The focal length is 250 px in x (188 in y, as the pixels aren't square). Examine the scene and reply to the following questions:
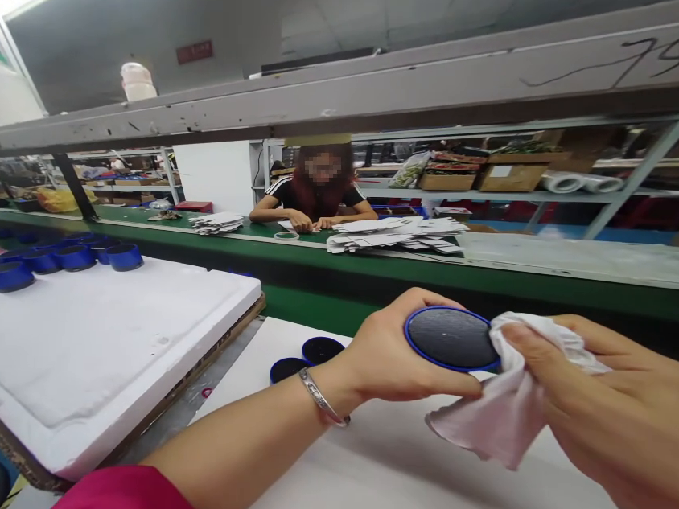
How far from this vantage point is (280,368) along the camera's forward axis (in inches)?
12.05

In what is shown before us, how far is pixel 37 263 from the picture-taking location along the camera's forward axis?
0.322 m

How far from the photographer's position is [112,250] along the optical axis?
360 millimetres

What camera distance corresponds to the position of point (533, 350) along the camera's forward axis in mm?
209

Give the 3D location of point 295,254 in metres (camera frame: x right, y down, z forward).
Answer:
(-0.132, 0.002, 0.789)

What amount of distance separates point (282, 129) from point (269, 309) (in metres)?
0.616

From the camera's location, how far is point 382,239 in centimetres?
82.8

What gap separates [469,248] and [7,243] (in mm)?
1633

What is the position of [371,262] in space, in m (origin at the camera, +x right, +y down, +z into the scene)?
(0.079, 0.031, 0.772)

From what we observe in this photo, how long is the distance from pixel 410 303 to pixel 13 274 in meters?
0.592

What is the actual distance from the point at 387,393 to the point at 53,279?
0.570 meters

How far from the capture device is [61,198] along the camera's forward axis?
1.026 metres

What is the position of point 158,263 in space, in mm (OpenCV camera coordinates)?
(-348, 26, 421)

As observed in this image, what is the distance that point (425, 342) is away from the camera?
21.9 centimetres

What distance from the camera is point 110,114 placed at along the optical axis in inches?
10.79

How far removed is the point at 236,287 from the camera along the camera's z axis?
38.3cm
